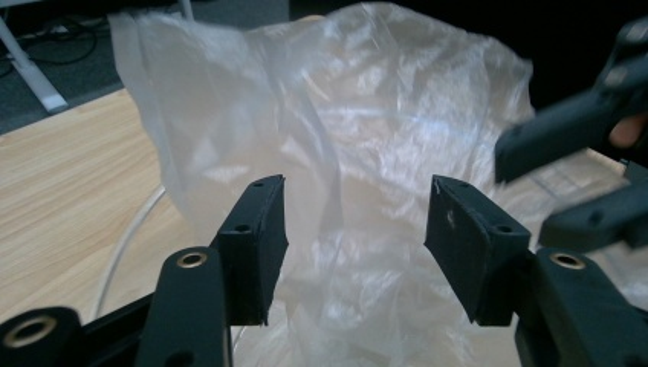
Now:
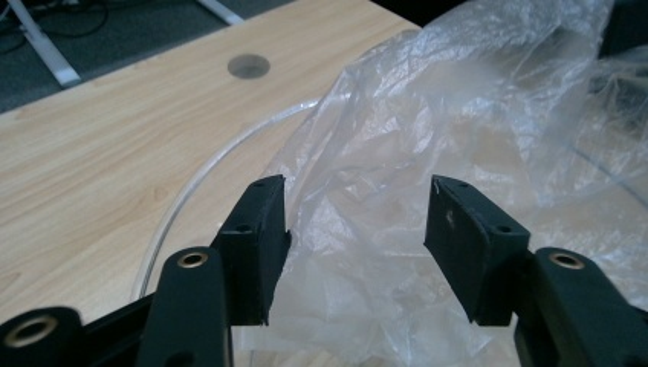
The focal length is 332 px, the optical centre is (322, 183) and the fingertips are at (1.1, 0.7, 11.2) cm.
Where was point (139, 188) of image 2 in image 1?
[121, 211]
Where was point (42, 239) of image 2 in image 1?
[21, 263]
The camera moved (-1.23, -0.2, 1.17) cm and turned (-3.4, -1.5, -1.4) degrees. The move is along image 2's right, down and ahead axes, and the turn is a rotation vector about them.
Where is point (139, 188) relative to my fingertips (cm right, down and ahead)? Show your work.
Match in image 1: (121, 211)
Lens distortion: small
Corrected for the turn = (121, 211) rotated by (3.4, 1.5, 1.4) degrees = (133, 186)
Parallax in x = 133 - 139 = -6 px, too small to triangulate
Depth by eye ≈ 28.2 cm
Right of the camera ≈ -15.7 cm
Down from the camera ≈ 0.5 cm
From the fingertips = (right, down, depth) - fingertips = (-15.7, 0.5, 28.2) - (1.1, 0.7, 11.2) = (-16.8, -0.2, 17.0) cm
If I closed now, would that point be between the fingertips? no
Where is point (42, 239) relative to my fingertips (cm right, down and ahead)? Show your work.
Match in image 1: (21, 263)
Lens distortion: small
Corrected for the turn = (21, 263) rotated by (3.4, 1.5, 1.4) degrees = (38, 234)
Parallax in y = 234 - 239 = -5 px, too small to triangulate
Depth by eye ≈ 24.8 cm
Right of the camera ≈ -21.2 cm
Down from the camera ≈ 4.2 cm
From the fingertips = (right, down, depth) - fingertips = (-21.2, 4.2, 24.8) - (1.1, 0.7, 11.2) = (-22.3, 3.5, 13.6) cm
If I closed now, would that point be between the fingertips? no
